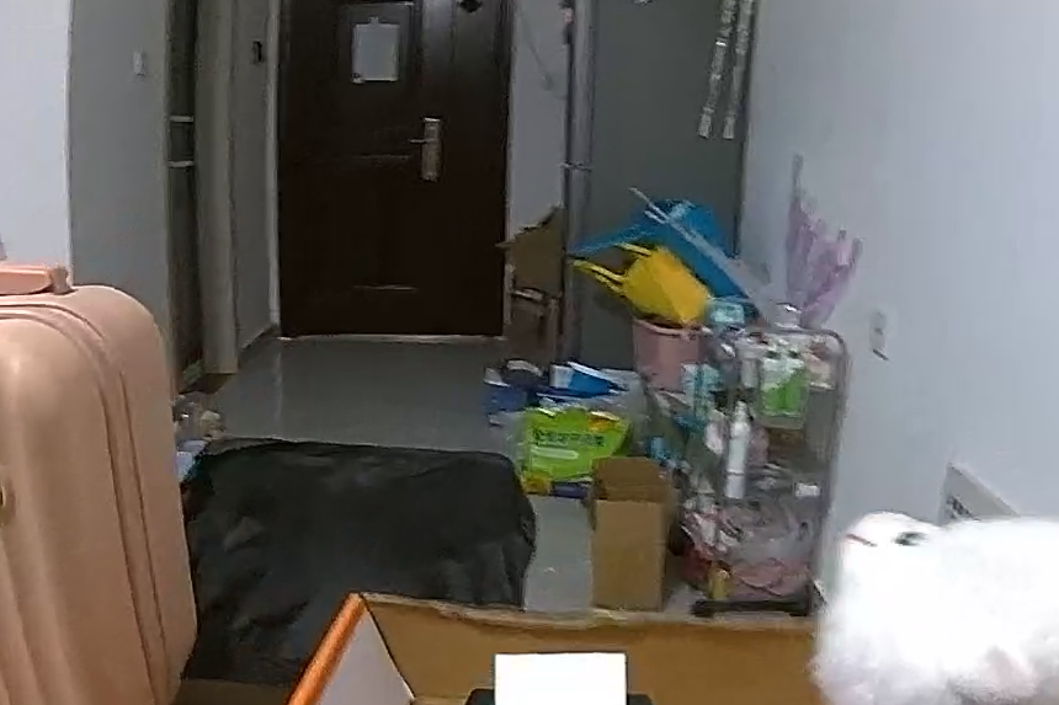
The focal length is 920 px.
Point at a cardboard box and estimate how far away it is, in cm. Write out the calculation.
Location: (632, 503)
Endpoints: (592, 533), (668, 533)
Span in the image = 668 − 592 = 76 px
True span ≈ 17.2 cm
Depth = focal length × true span ÷ span in the image = 920 × 17.2 ÷ 76 = 208.2 cm
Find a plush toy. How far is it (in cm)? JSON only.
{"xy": [974, 647], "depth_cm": 15.9}
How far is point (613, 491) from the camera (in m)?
2.176
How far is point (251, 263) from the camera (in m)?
4.227
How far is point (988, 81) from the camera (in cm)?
125.4
